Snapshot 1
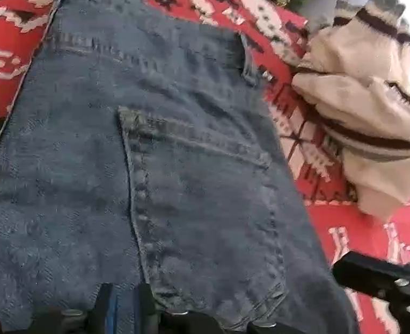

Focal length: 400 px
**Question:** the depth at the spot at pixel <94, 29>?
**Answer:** Roughly 22.5 cm from the viewpoint.

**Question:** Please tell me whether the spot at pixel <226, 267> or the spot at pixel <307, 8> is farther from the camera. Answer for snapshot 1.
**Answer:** Probably the spot at pixel <307, 8>.

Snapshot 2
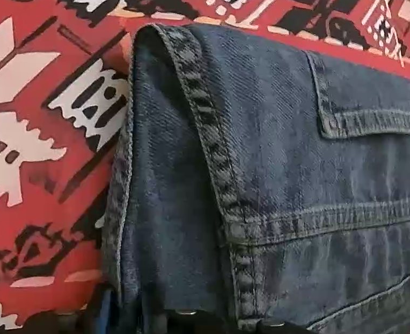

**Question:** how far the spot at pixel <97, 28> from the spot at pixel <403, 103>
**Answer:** I get 18.7 cm.

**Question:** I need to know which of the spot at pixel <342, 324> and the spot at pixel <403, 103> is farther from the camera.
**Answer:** That would be the spot at pixel <403, 103>.

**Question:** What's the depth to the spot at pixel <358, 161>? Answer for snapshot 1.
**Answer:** The spot at pixel <358, 161> sits about 38.4 cm away.

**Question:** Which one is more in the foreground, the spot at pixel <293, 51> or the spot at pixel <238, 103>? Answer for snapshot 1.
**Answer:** The closer one is the spot at pixel <238, 103>.

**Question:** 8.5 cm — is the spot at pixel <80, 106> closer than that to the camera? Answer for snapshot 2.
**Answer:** Nope

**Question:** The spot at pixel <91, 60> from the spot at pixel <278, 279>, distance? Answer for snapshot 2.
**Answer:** Straight line: 12.9 cm.

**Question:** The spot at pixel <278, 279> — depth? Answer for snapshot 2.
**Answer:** Looks like 17.1 cm.

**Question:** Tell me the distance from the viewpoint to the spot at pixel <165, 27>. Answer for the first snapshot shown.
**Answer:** 29.0 cm or so.

